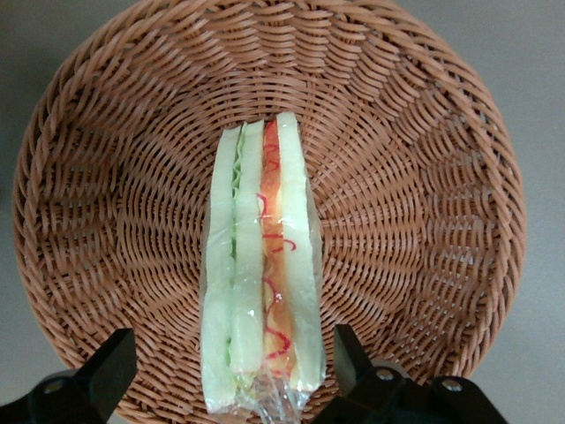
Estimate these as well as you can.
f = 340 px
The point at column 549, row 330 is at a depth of 10.2 in.
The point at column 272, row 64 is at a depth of 8.3 in.
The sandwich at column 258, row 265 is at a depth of 5.9 in.
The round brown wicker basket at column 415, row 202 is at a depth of 9.0 in.
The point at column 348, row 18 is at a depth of 6.8 in.
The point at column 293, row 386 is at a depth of 5.1 in.
